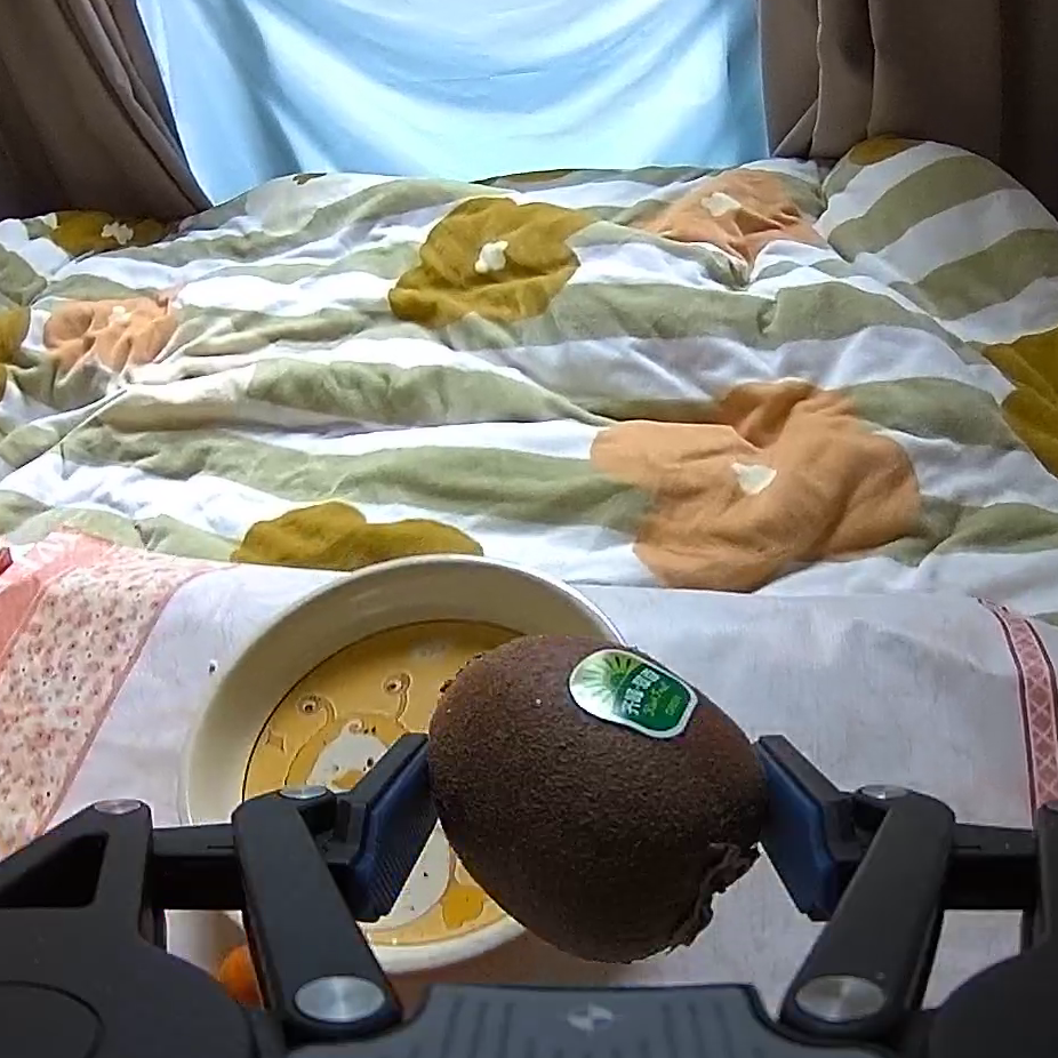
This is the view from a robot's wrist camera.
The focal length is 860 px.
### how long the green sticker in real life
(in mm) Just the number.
18

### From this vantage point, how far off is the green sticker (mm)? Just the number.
124

